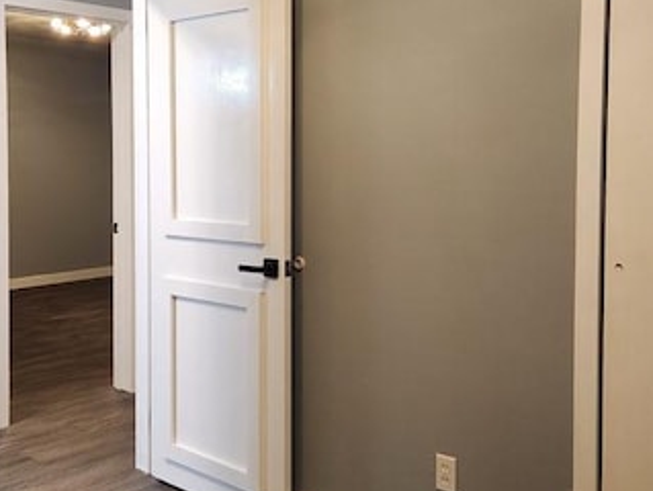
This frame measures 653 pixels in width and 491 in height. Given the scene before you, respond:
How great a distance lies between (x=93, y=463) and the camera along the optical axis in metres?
3.42

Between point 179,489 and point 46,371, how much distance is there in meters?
2.05

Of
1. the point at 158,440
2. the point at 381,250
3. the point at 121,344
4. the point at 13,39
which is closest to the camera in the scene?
the point at 381,250

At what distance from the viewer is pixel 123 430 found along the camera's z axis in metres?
3.82

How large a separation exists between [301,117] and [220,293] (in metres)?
0.73

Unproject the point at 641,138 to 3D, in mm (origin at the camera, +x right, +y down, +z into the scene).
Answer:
(830, -290, 2128)

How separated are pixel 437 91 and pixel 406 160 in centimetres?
25

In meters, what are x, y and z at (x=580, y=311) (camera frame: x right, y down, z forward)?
(0.70, 0.18, 2.26)

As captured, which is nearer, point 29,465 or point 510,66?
point 510,66

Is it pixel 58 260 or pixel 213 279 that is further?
pixel 58 260

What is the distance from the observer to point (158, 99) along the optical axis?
9.92 ft

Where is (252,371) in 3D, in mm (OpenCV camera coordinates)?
(-273, 454, 2838)

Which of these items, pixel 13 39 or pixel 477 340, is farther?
pixel 13 39

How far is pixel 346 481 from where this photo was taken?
2.81m

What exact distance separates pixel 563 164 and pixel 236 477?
5.34 ft

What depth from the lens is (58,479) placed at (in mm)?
3233

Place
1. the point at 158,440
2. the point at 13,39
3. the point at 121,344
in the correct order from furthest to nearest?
the point at 13,39, the point at 121,344, the point at 158,440

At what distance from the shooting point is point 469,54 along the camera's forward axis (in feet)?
7.84

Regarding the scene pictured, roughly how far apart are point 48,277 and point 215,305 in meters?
5.84

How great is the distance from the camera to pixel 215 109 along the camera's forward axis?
9.33ft

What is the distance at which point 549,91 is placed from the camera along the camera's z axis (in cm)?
226

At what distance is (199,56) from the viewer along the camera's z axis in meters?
2.87

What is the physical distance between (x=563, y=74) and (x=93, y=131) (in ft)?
23.4
